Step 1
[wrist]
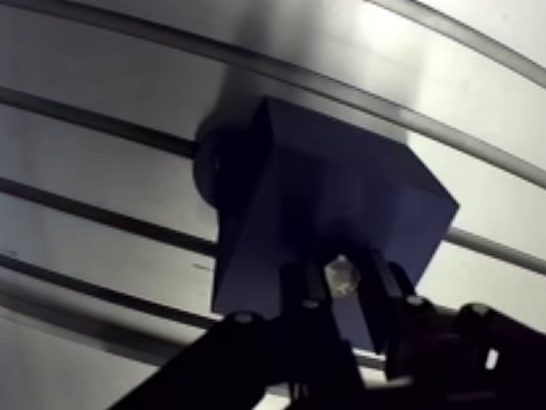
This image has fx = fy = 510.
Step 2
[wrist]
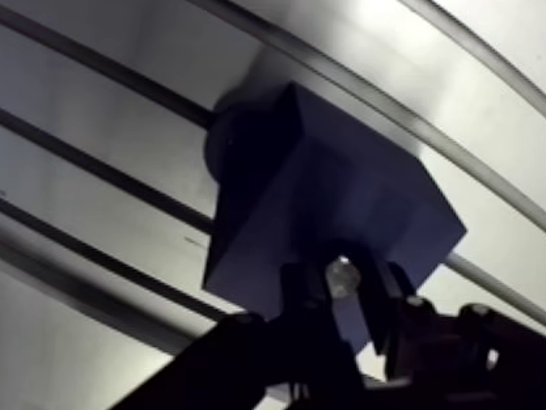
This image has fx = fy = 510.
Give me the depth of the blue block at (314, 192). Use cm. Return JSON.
{"answer_cm": 17.0}
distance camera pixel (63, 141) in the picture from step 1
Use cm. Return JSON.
{"answer_cm": 23.3}
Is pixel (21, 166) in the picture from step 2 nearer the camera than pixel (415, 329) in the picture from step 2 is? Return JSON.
{"answer": false}
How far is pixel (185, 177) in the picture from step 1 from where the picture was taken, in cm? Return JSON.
{"answer_cm": 24.5}
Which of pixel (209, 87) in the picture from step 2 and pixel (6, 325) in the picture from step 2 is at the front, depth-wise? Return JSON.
{"answer": "pixel (209, 87) in the picture from step 2"}
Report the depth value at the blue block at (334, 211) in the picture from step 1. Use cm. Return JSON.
{"answer_cm": 17.3}
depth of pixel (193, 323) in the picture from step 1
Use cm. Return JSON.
{"answer_cm": 28.9}
